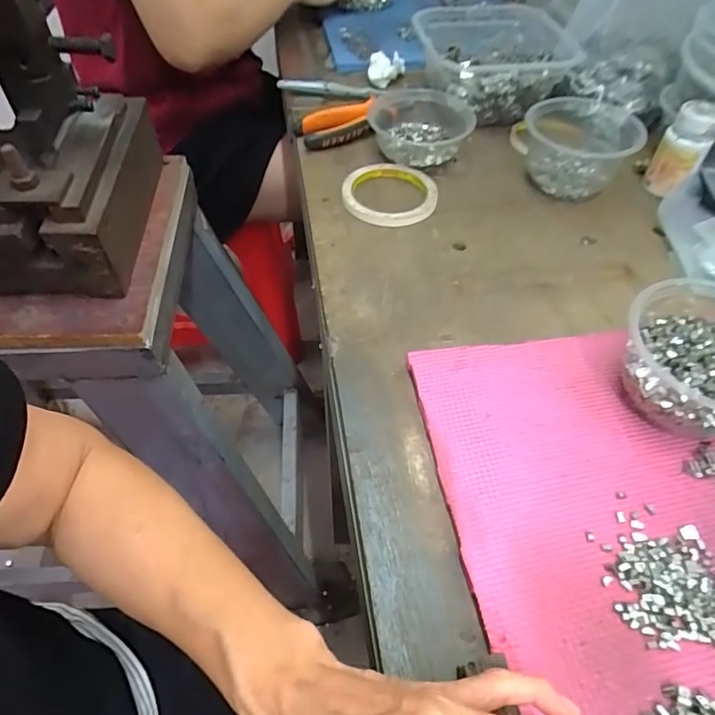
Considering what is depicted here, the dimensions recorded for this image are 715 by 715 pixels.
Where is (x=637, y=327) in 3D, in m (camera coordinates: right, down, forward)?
(0.199, -0.021, 0.373)

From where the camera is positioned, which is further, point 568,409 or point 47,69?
point 47,69

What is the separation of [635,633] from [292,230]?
133.8 cm

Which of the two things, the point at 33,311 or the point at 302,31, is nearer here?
the point at 33,311

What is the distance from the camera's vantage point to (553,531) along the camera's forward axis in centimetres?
32.1

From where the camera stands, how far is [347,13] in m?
0.833

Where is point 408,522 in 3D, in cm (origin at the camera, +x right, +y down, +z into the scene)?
(3.3, 10.7, 33.5)

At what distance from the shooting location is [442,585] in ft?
1.012

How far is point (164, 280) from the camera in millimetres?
559

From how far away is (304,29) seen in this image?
78.6cm

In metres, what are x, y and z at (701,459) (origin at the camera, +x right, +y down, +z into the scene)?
(0.233, 0.070, 0.352)

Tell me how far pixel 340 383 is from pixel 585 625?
0.227m

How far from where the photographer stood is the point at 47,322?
0.491 m

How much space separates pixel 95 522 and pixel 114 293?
0.871ft

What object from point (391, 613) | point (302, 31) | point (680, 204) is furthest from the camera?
point (302, 31)

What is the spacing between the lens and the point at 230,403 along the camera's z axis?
1210 mm

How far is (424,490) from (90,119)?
1.582ft

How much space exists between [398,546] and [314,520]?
0.770 metres

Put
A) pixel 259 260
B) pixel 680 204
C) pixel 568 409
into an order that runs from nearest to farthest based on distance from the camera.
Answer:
pixel 568 409 → pixel 680 204 → pixel 259 260

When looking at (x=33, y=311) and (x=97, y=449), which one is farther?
(x=33, y=311)

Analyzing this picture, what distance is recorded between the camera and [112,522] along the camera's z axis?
0.296 metres

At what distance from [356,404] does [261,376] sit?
0.632 metres

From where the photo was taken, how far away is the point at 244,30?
0.707 metres
